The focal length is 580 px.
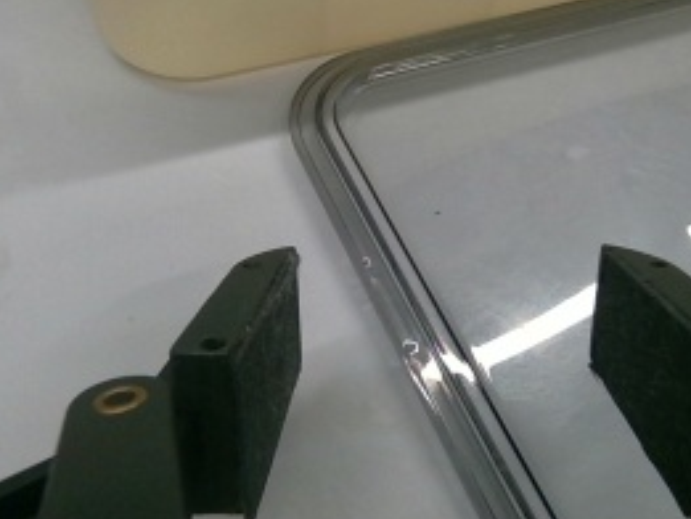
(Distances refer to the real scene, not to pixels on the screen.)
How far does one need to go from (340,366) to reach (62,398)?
54 mm

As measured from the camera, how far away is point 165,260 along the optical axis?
132 millimetres

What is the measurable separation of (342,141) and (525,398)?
0.080m

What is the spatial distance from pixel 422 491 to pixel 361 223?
6.2 cm

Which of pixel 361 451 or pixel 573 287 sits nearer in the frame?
pixel 361 451

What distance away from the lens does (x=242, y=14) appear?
0.467 feet

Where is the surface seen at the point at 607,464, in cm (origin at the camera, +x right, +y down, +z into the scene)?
(5.3, 4.2, 11.2)

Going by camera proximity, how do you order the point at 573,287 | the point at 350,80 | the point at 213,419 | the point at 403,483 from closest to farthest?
the point at 213,419 < the point at 403,483 < the point at 573,287 < the point at 350,80

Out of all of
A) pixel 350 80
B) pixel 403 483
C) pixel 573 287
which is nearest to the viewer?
pixel 403 483

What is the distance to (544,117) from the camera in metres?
0.164

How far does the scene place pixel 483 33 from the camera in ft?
0.580

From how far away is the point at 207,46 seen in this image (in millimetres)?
149

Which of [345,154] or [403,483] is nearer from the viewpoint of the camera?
[403,483]

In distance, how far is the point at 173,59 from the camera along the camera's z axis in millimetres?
151

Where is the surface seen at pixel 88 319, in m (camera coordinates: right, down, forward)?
(-0.053, 0.012, 0.124)

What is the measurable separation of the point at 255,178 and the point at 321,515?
0.080 m

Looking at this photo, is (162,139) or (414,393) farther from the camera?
(162,139)

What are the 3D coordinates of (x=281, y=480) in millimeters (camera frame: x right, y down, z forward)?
(-12, 41, 109)

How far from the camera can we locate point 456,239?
0.139 meters

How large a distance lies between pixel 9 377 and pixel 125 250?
0.034m

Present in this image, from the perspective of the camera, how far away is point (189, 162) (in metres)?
0.147

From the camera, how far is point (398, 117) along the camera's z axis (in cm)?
16.0

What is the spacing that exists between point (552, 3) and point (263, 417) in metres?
0.168
